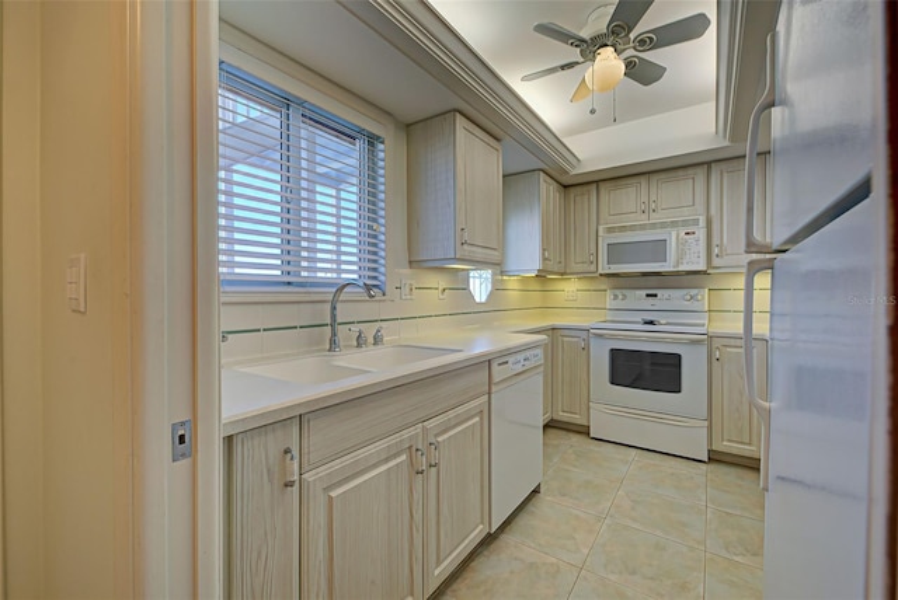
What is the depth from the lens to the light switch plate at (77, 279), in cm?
70.4
